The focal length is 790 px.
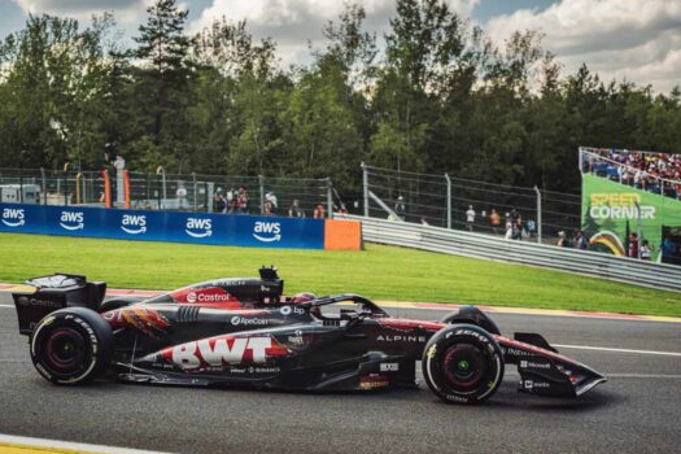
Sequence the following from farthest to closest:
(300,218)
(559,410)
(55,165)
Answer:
(55,165) → (300,218) → (559,410)

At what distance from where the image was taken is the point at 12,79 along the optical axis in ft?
190

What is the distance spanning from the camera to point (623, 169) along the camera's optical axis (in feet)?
116

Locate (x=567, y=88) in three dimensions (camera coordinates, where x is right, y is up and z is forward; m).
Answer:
(21.61, 13.18, 76.70)

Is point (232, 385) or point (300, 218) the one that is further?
point (300, 218)

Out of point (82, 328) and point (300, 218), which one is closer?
point (82, 328)

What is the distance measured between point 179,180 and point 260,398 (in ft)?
69.3

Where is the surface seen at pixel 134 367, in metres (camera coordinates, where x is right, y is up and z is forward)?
(-2.12, -1.44, 8.08)

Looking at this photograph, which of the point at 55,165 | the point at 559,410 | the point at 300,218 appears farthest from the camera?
the point at 55,165

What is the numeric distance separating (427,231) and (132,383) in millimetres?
19589

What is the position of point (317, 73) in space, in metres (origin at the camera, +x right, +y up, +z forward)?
(-1.74, 11.36, 58.68)

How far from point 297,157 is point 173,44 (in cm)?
1937

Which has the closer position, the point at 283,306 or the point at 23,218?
the point at 283,306

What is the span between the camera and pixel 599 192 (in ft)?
118

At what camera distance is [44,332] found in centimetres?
799

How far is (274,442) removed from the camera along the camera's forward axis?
6.31 m

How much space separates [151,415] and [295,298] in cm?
216

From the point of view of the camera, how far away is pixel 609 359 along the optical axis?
10161mm

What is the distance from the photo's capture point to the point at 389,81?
54.2 m

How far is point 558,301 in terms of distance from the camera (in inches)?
673

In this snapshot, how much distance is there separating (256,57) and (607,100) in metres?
36.1

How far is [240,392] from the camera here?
786cm

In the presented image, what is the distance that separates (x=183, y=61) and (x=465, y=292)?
51328 mm
